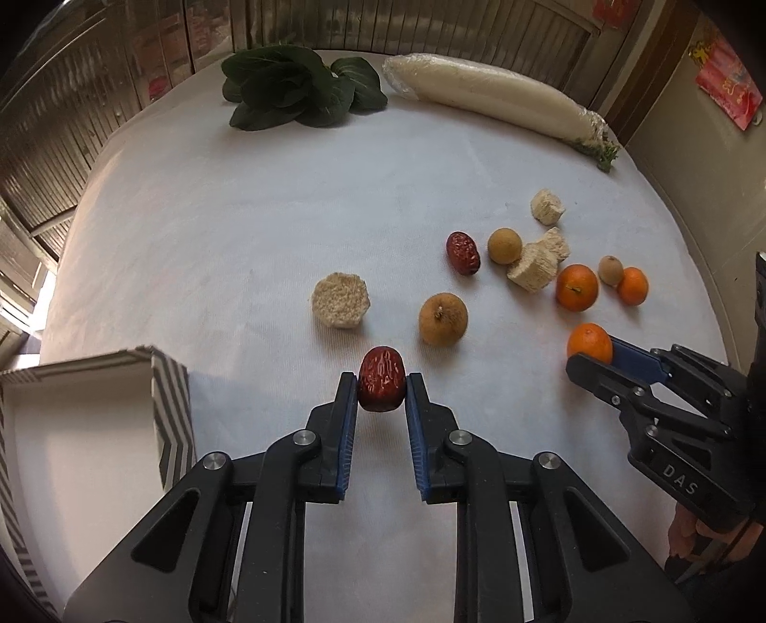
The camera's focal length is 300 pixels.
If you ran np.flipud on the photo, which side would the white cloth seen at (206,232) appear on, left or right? left
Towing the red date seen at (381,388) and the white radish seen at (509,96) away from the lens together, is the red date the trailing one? yes
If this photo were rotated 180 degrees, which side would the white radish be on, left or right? left
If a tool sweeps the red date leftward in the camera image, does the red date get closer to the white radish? no
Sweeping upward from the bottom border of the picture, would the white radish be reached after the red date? yes
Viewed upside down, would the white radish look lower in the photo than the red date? yes
